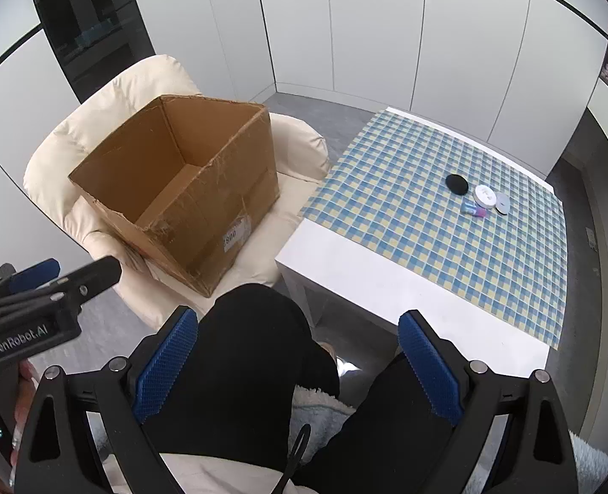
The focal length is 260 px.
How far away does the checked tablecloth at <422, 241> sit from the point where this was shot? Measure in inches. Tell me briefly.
That's 16.7 inches.
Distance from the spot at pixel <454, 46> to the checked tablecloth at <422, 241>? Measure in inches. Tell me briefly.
42.0 inches
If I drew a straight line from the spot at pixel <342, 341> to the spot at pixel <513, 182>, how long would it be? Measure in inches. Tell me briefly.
My estimate is 27.3 inches.
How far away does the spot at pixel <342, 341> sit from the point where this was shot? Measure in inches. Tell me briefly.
32.0 inches, roughly.
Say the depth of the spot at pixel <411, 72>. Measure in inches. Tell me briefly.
Somewhere near 40.0 inches.
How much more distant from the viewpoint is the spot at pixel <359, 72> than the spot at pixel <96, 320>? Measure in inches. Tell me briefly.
That's about 12.4 inches.
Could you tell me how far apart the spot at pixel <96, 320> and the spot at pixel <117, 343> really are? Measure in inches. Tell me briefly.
~7.1 inches
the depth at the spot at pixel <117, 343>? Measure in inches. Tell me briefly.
Approximately 31.9 inches.
